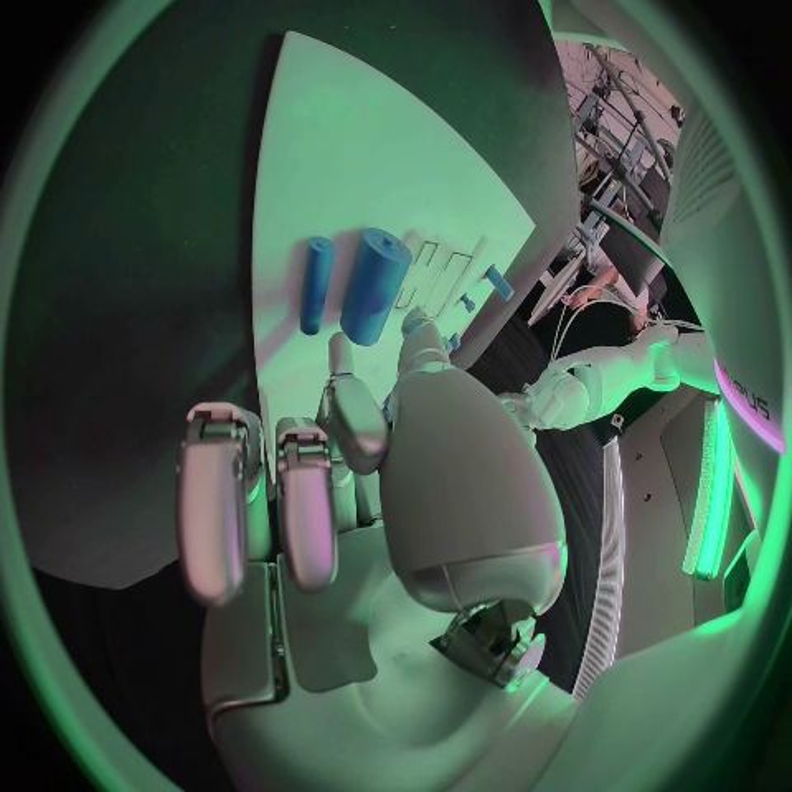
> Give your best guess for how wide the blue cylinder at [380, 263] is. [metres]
0.031
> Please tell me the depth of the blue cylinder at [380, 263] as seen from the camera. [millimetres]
116
